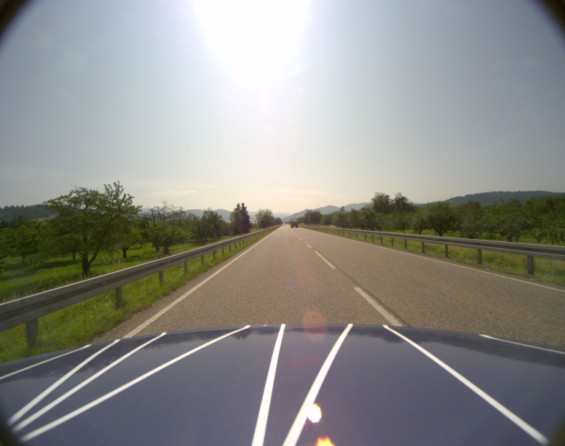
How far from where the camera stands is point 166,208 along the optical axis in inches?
1634

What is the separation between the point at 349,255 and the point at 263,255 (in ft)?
14.3

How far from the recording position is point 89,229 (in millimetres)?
19638

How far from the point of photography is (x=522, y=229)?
21904 mm

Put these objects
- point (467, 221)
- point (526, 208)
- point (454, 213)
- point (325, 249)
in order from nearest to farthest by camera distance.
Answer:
point (325, 249)
point (467, 221)
point (454, 213)
point (526, 208)

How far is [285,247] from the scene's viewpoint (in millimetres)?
13842

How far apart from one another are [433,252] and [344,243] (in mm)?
5541

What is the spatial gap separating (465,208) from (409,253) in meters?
31.2

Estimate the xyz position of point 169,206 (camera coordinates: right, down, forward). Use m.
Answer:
(-24.29, -4.02, 42.35)

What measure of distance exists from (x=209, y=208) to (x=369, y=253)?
55855 millimetres

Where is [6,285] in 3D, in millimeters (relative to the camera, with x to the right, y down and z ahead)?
(-28078, 6095, 20127)

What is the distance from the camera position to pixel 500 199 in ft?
125

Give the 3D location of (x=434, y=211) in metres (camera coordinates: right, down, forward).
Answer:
(22.82, -2.03, 30.04)

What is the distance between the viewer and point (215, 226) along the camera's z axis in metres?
52.2

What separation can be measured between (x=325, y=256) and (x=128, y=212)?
24.5m

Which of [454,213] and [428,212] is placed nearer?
[454,213]

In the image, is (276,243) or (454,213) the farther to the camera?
(454,213)

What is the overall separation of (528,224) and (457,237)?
14.0 metres

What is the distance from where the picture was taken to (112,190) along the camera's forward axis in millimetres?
22458

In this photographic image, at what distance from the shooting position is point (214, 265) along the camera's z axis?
8.11m

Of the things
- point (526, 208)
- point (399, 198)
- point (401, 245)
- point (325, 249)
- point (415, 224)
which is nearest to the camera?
point (325, 249)

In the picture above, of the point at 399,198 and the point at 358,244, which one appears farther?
the point at 399,198

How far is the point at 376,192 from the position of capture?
234 feet
